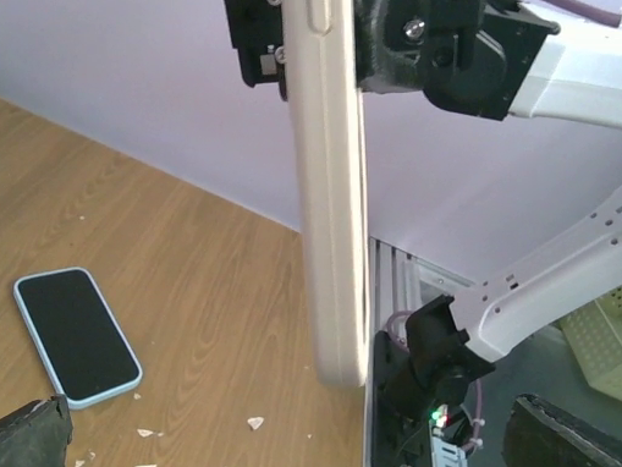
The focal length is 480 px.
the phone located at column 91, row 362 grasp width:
7.7 centimeters.
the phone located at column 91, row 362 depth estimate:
44.1 centimeters.
